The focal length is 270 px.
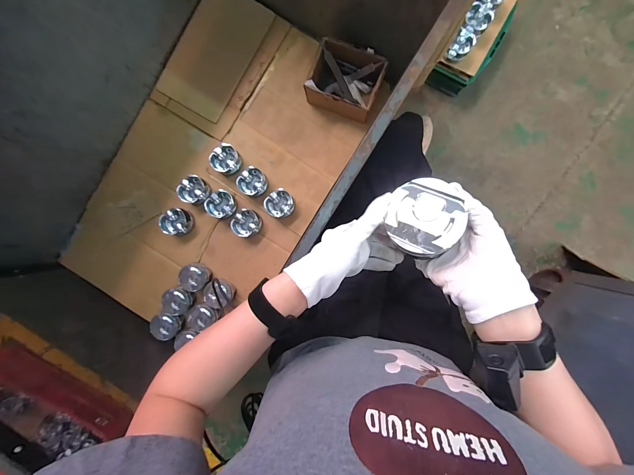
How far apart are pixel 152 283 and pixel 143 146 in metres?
0.451

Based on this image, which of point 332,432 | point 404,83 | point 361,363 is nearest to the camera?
point 332,432

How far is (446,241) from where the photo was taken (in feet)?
0.928

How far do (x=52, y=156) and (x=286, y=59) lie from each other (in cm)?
70.3

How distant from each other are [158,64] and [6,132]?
1.403 ft

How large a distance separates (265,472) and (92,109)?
93.9cm

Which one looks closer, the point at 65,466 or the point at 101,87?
the point at 65,466

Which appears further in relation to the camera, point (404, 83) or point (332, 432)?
point (404, 83)

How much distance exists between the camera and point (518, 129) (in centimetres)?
99.7

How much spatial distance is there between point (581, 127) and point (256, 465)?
1.403 metres

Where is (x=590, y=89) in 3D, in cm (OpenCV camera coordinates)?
(98.7, -53.5, 97.1)

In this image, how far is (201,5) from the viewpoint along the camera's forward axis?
0.833 meters

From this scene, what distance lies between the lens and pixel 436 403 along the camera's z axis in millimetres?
223

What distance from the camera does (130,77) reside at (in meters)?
0.771

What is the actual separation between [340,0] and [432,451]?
85.1cm

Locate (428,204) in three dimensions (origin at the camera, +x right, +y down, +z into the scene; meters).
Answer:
(0.122, -0.036, 0.293)

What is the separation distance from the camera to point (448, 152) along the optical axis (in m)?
1.008

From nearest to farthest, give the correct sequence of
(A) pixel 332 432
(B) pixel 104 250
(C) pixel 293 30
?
(A) pixel 332 432 < (C) pixel 293 30 < (B) pixel 104 250

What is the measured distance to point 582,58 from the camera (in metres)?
0.964

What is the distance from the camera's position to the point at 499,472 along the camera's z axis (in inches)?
7.05

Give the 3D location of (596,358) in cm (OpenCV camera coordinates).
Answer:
(64.5, 27.8, 62.0)

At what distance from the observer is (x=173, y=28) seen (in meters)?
0.805

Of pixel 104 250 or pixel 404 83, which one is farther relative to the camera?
pixel 104 250
